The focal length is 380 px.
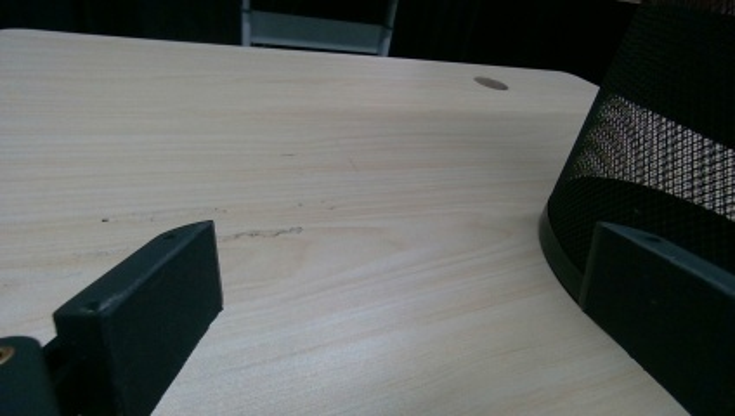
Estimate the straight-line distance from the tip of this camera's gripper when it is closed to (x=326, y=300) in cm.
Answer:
8.0

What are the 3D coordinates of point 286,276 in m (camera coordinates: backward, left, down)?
(-0.187, 0.040, 0.034)

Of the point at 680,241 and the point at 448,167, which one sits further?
the point at 448,167

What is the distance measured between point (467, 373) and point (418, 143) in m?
0.21

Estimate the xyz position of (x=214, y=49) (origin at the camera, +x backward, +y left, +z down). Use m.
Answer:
(-0.431, 0.177, -0.183)

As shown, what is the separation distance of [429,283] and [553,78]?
0.55m

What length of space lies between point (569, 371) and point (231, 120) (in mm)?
282

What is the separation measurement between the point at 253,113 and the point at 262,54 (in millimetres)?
166

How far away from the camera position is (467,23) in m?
1.62

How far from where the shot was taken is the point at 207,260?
83 mm

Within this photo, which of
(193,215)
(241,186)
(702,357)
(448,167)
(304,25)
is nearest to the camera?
(702,357)

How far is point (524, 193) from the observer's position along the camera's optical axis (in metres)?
0.29

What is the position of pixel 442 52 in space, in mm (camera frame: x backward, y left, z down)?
(-1721, -345, -713)

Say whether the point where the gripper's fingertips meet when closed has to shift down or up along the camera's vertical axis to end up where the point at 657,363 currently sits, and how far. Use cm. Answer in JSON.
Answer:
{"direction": "down", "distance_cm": 2.4}

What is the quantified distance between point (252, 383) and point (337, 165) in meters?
0.17

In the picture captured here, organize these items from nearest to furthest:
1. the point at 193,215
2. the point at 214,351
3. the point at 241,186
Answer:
the point at 214,351, the point at 193,215, the point at 241,186

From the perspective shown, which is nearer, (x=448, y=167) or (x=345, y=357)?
(x=345, y=357)

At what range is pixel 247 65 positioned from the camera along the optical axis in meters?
0.41

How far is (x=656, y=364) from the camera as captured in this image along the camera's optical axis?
0.08m

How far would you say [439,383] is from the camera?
0.15 m

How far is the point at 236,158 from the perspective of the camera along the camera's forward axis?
261 millimetres

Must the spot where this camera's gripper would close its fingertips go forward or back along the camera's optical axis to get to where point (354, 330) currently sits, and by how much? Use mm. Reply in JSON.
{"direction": "forward", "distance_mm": 55}

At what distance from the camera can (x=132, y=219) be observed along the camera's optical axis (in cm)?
19.9

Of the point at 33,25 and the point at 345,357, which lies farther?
the point at 33,25

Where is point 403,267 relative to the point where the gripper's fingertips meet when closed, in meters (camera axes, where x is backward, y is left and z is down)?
(-0.093, -0.010, 0.025)

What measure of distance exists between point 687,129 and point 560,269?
0.309 feet

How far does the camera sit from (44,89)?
29.1 centimetres
